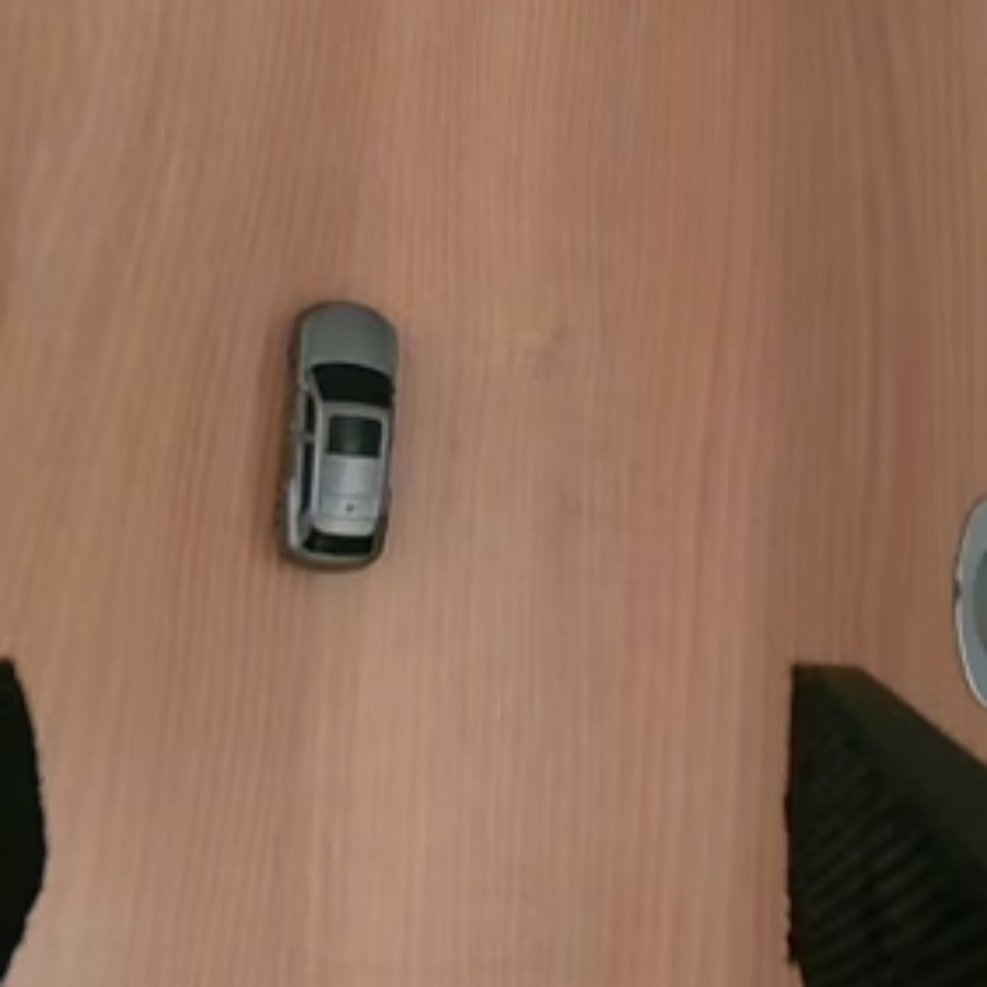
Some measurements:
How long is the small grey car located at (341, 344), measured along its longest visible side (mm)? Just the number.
66

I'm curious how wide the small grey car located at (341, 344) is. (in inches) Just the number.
0.9

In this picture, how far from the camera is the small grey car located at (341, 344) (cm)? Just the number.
34.1

